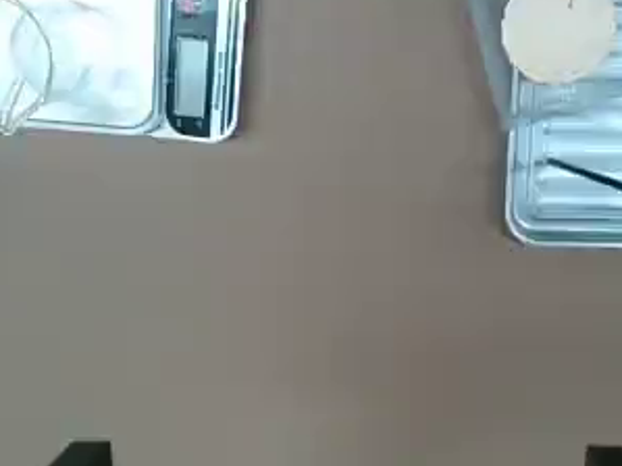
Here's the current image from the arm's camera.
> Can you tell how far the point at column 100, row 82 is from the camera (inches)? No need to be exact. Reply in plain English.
Measured from the camera, the point at column 100, row 82 is 23 inches away.
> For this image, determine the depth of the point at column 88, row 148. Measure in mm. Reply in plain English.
The distance between the lens and the point at column 88, row 148 is 618 millimetres.
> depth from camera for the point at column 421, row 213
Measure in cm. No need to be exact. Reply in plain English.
The point at column 421, row 213 is at a depth of 61 centimetres.
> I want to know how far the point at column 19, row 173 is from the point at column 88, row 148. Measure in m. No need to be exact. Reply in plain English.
The 3D distance between the point at column 19, row 173 and the point at column 88, row 148 comes to 0.06 metres.
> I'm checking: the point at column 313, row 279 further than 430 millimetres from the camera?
yes
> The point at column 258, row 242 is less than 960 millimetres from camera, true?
yes
